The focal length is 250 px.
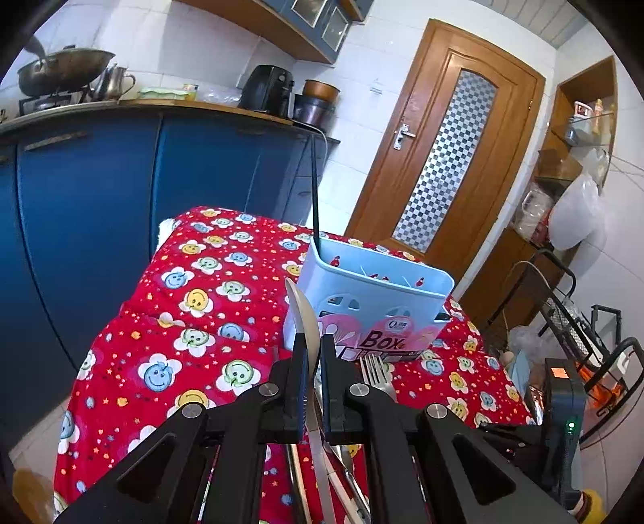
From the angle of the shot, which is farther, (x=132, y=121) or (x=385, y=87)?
(x=385, y=87)

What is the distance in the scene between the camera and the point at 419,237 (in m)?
1.528

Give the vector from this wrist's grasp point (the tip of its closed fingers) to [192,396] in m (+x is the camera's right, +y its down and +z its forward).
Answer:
(-0.105, 0.066, 0.043)

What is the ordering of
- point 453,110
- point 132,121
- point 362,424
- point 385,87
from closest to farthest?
point 362,424 → point 132,121 → point 453,110 → point 385,87

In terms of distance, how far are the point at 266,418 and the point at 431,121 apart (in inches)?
64.91

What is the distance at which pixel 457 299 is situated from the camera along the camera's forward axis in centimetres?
149.1

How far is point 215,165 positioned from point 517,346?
1.069m

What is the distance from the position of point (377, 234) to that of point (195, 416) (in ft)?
5.395

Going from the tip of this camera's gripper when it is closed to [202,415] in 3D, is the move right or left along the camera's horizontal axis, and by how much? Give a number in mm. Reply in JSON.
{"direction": "left", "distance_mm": 35}

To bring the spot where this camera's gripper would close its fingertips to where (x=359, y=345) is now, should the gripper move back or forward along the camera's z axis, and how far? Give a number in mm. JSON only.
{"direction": "forward", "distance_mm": 128}

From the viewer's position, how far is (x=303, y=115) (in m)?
1.236

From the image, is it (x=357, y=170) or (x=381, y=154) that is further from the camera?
(x=357, y=170)

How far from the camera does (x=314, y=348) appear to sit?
0.113 m

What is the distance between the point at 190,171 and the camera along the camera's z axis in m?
0.626

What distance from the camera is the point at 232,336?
0.263 meters

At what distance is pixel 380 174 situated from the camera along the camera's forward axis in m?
1.446

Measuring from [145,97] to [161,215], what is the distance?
0.551m

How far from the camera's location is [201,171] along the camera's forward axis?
668 millimetres

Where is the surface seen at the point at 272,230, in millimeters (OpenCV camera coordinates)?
(-85, -88, 473)

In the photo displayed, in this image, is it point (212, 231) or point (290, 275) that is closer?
point (290, 275)

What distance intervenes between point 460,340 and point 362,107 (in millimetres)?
1519

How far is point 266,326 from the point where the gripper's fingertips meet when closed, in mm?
174

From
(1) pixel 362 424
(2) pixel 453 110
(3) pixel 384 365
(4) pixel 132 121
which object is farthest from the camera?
(2) pixel 453 110

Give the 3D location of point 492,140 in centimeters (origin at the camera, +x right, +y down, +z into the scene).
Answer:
(107.7, -83.2, 107.2)

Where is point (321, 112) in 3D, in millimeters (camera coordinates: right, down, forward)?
(28, -961, 1238)

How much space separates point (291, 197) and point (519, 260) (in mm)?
1273

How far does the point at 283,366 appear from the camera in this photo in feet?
0.316
